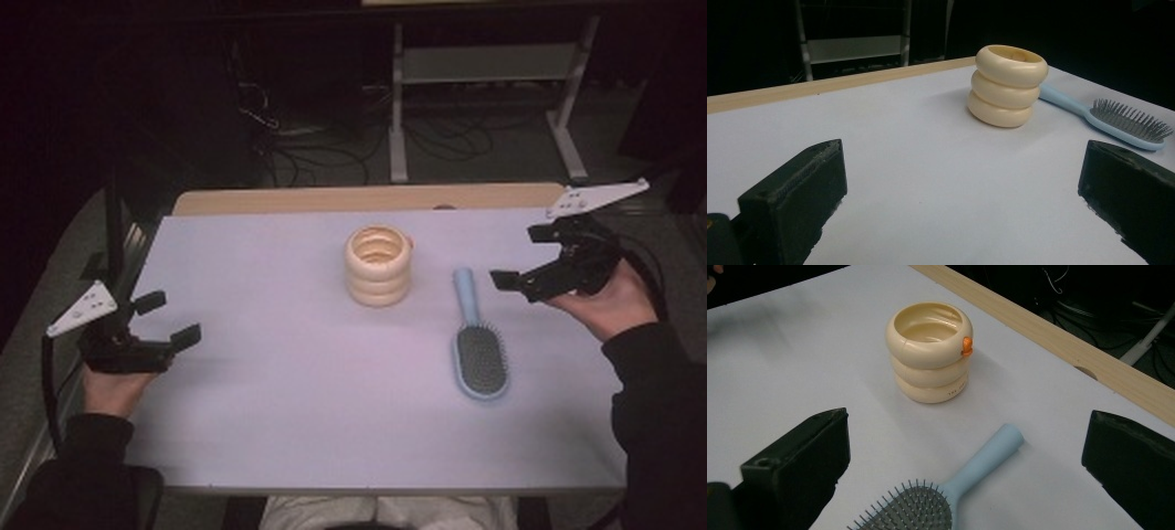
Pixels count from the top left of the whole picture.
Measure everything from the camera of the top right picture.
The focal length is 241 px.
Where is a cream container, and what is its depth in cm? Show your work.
Position in the image: (1007, 84)
Endpoints: (970, 79), (1039, 94)
Size in the image = sqrt((1039 - 970)^2 + (94 - 79)^2) = 71 px
Real size ≈ 10.1 cm
Depth = focal length * real size / size in the image = 241 * 10.1 / 71 = 34.3 cm
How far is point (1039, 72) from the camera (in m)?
0.314
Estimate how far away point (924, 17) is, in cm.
218.5
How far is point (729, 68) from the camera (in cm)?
117.6
